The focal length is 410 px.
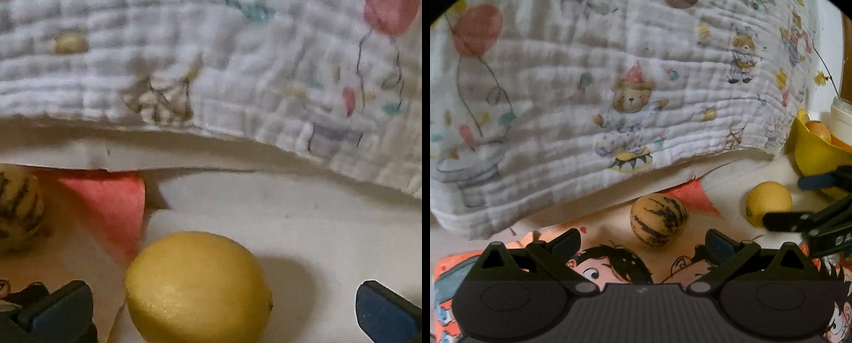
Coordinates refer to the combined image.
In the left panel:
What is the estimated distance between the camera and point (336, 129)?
17.4 cm

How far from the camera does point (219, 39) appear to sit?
163 mm

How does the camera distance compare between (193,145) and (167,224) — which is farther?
(167,224)

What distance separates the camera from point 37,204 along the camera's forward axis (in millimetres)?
215

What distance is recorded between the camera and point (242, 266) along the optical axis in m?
0.157

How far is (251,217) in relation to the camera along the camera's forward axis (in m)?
0.240

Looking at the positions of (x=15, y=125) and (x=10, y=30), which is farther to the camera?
(x=15, y=125)

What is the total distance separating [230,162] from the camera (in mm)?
225

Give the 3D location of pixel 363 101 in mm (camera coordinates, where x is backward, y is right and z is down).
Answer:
(-164, 65, -30)

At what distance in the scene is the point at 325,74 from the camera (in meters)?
0.162

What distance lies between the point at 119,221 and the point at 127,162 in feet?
0.121

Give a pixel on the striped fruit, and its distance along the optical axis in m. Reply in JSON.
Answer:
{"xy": [6, 207], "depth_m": 0.199}

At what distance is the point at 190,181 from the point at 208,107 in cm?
7.0

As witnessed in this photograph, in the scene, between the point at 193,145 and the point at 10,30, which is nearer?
the point at 10,30

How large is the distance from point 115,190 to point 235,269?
0.115 meters

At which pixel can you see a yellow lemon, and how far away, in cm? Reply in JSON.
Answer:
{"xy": [199, 297], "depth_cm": 14.8}

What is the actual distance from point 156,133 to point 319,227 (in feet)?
0.353

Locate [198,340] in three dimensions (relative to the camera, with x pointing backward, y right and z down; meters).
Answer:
(-0.145, -0.005, 0.063)

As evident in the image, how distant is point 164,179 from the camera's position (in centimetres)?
24.4
